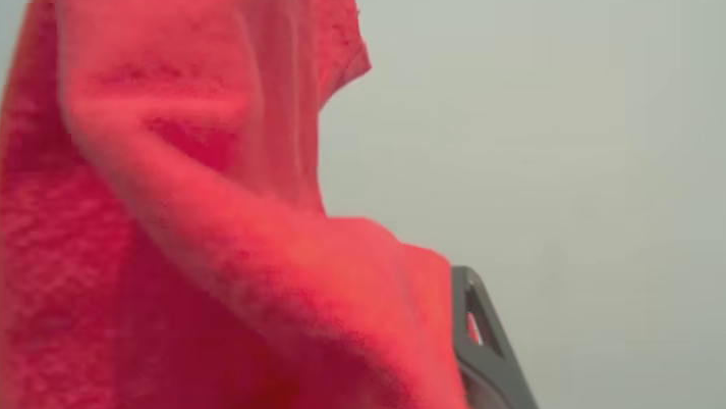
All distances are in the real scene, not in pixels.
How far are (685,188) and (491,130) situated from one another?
0.701 ft

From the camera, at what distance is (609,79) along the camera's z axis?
48.7 cm

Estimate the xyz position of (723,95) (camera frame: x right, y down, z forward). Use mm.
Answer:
(345, -106, 441)

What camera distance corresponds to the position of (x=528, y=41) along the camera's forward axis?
0.516 meters

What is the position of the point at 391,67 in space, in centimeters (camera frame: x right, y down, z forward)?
(3.5, -16.0, 59.7)

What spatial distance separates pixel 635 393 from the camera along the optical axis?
1.781 ft

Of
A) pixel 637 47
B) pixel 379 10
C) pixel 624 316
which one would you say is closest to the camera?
pixel 637 47

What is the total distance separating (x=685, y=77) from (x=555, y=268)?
0.242 m

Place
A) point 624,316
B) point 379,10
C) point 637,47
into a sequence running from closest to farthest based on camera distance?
point 637,47 < point 624,316 < point 379,10

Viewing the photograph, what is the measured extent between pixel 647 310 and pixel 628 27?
30.3 centimetres

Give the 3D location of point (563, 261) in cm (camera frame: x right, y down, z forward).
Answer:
(23.3, 6.6, 55.2)

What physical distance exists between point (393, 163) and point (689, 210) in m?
0.339

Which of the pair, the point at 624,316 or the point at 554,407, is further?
the point at 554,407

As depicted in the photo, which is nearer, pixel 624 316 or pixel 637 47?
pixel 637 47

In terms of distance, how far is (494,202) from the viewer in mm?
576

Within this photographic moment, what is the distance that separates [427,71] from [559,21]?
153 millimetres

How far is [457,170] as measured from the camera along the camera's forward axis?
0.589 metres

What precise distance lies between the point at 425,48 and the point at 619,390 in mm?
464

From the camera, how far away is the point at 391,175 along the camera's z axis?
0.633 meters

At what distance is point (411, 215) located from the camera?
63.2cm

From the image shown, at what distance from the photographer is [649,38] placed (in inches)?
18.16

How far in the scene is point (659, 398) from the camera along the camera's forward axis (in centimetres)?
53.1
